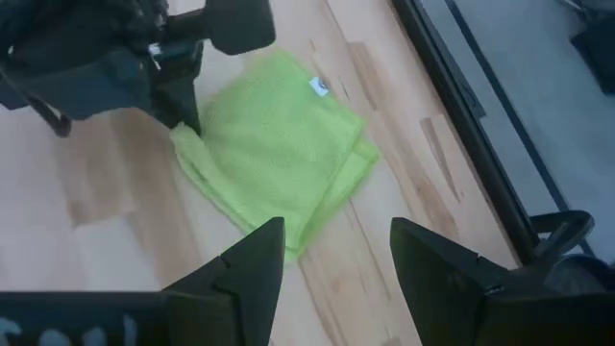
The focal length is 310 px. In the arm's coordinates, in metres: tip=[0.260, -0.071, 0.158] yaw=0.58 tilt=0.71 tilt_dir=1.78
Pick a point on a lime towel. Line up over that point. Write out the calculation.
Lime towel: at (279, 161)
Where the gripper would land: (259, 252)
Gap right in the picture ~ 0.016 m
Gap up in the picture ~ 0.085 m
Picture right, in the arm's axes = (cos(yaw), sin(yaw)) = (cos(0.58), sin(0.58)) = (0.836, 0.548)
Picture up, in the arm's axes = (-sin(yaw), cos(yaw)) = (-0.548, 0.836)
Move = gap right * picture right + gap up * picture up = 0.016 * (0.836, 0.548) + 0.085 * (-0.548, 0.836) = (-0.033, 0.080) m
Target = tip + move = (0.260, -0.071) + (-0.033, 0.080) = (0.227, 0.009) m
Length of the move = sqrt((-0.033)**2 + 0.080**2) = 0.087 m
Lined up to begin with (within 0.02 m)? 0.087 >= 0.02, so no
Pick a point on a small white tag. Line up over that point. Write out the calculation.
Small white tag: at (317, 83)
Where the gripper would land: (259, 252)
Gap right in the picture ~ 0.056 m
Gap up in the picture ~ 0.181 m
Picture right, in the arm's axes = (cos(yaw), sin(yaw)) = (cos(0.58), sin(0.58)) = (0.836, 0.548)
Picture up, in the arm's axes = (-sin(yaw), cos(yaw)) = (-0.548, 0.836)
Move = gap right * picture right + gap up * picture up = 0.056 * (0.836, 0.548) + 0.181 * (-0.548, 0.836) = (-0.052, 0.182) m
Target = tip + move = (0.260, -0.071) + (-0.052, 0.182) = (0.208, 0.111) m
Length of the move = sqrt((-0.052)**2 + 0.182**2) = 0.189 m
Lined up to begin with (within 0.02 m)? 0.189 >= 0.02, so no
